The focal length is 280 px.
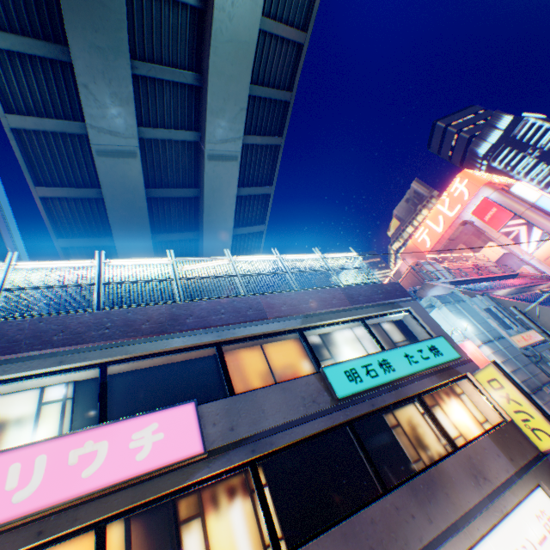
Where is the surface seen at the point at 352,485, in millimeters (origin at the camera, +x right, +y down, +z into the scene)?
(1861, 5029, 6582)

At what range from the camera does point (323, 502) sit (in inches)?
243

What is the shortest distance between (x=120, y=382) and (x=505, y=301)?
22.8 m

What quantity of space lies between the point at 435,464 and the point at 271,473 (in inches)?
165

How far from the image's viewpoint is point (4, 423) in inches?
219

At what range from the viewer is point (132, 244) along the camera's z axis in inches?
697

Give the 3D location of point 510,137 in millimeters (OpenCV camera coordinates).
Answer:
(66534, -38660, 77562)

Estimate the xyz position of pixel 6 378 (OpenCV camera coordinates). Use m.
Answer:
(-5.57, 2.15, 5.70)

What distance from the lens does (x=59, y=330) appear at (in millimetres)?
6594

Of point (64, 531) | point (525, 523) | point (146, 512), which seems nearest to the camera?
point (64, 531)

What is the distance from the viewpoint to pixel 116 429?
5379mm

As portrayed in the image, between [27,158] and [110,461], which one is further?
[27,158]

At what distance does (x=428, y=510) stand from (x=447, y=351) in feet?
17.8

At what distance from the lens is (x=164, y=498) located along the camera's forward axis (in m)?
5.07

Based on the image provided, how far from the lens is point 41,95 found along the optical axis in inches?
499

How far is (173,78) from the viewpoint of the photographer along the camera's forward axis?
13.6m

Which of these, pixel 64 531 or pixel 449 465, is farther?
pixel 449 465

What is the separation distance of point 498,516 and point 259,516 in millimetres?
5574

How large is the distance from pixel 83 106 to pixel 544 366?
25171 mm

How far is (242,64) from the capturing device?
13.3m

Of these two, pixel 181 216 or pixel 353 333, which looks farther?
pixel 181 216

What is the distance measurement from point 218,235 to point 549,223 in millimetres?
38541

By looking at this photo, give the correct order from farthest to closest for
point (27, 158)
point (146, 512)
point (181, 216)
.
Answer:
point (181, 216) > point (27, 158) > point (146, 512)
